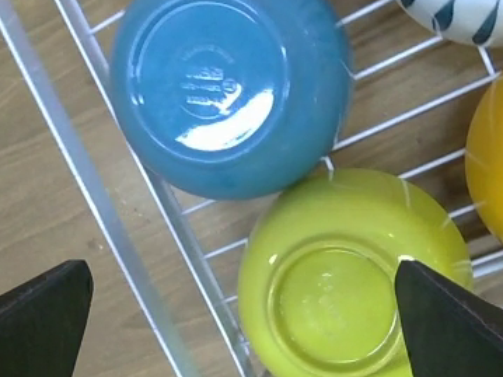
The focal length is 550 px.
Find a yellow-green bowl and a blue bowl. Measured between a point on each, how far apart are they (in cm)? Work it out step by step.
Yellow-green bowl: at (318, 306), depth: about 22.8 cm
Blue bowl: at (230, 60), depth: about 22.3 cm
Gap across the image: about 10.7 cm
Depth gap = 22.8 - 22.3 = 0.5 cm
Total distance = sqrt(gap across the image^2 + depth gap^2) = sqrt(10.7^2 + 0.5^2) = 10.7 cm
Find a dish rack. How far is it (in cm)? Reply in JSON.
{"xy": [362, 0], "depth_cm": 29.2}
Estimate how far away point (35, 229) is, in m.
0.362
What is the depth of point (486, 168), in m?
0.229
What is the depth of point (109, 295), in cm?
36.0
